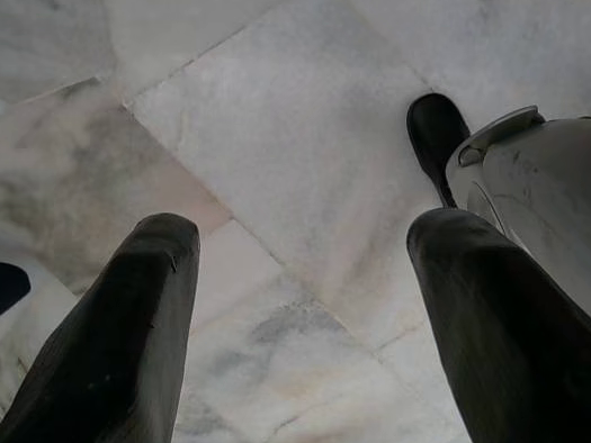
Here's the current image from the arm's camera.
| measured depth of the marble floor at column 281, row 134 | 63.5 cm. |
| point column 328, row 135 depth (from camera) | 62.8 cm. |
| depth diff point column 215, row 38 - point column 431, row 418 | -12.2 cm. |
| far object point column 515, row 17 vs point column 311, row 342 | Point column 311, row 342. |
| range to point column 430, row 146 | 59.5 cm. |
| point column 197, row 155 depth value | 65.7 cm. |
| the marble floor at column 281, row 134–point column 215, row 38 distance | 15.8 cm. |
